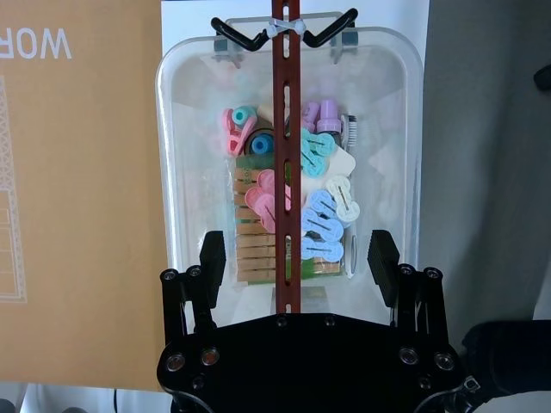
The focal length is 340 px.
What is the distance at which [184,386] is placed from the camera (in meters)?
0.101

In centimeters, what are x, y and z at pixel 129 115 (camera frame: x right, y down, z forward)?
(-19.2, -12.1, 44.6)

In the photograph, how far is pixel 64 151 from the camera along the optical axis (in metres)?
0.460

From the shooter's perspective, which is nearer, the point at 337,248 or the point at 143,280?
the point at 337,248

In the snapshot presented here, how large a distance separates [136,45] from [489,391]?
1.085m

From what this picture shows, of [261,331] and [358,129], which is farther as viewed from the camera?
[358,129]

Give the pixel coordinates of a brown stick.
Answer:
(286,172)

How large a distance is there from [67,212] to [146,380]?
27.8 centimetres

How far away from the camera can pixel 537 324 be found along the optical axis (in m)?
0.840

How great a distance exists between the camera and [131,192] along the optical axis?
465 mm

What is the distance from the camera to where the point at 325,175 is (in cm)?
33.9

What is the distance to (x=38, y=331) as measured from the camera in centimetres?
50.9

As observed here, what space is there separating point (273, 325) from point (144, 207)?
39.2 cm

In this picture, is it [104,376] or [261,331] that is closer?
[261,331]

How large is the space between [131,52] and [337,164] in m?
0.307

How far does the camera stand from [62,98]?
1.468ft

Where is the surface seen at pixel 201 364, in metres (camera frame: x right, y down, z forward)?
(-0.023, 0.050, 0.108)

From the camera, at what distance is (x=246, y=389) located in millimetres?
100
